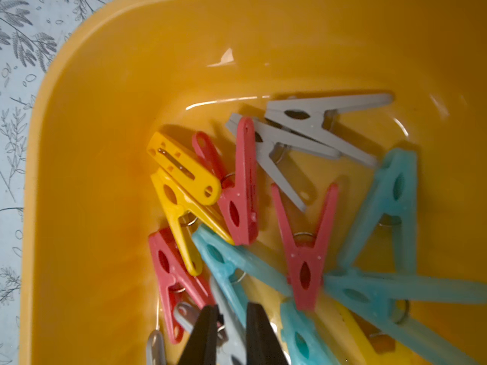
- To center the grey peg at x=234, y=351 on the gripper's axis, what sideways and vertical motion is required?
- right by 0.001 m and down by 0.043 m
- Distance from the jaw tips to the grey peg at x=234, y=351 along the approach axis?
- ~0.014 m
